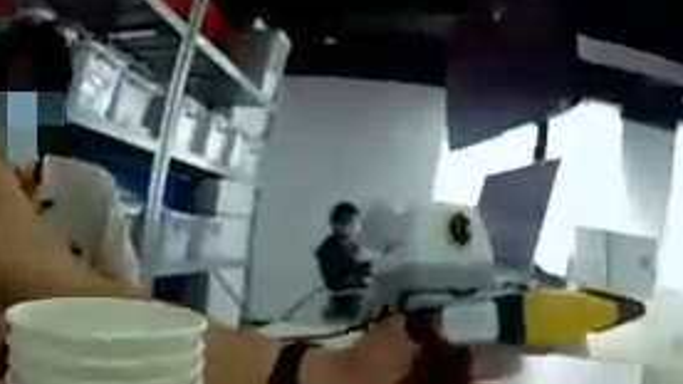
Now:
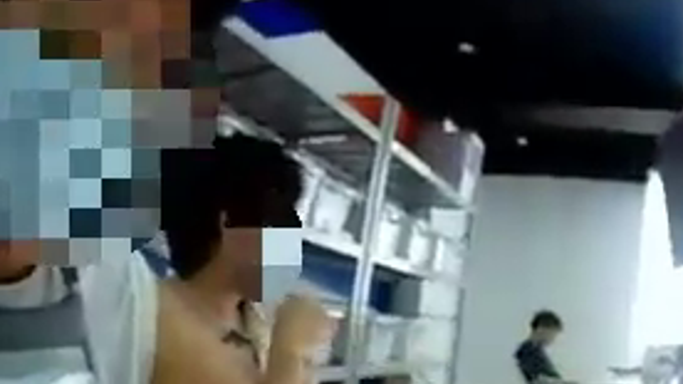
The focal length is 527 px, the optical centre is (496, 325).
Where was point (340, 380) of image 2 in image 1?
[137, 274]
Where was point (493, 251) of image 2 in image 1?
[293, 150]
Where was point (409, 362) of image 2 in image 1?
[204, 260]
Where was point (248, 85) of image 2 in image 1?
out of view
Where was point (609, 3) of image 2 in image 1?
out of view
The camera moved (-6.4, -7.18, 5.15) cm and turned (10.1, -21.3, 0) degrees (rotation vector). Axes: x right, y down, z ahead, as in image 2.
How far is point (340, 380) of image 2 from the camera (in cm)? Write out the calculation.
Match in image 1: (137, 274)
Lens distortion: too large to triangulate
Depth ≈ 223.1 cm
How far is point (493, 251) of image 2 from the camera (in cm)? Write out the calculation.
Match in image 1: (293, 150)
Lens distortion: too large to triangulate
Depth ≈ 510.0 cm
